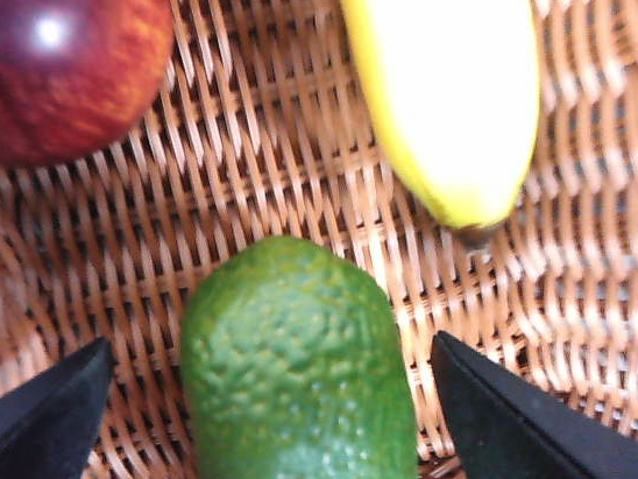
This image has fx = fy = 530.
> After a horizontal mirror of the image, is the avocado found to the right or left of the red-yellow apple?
left
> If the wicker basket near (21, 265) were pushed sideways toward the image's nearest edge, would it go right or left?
left
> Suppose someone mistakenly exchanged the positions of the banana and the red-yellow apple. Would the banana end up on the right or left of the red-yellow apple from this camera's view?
left
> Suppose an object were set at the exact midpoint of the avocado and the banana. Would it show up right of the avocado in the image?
yes
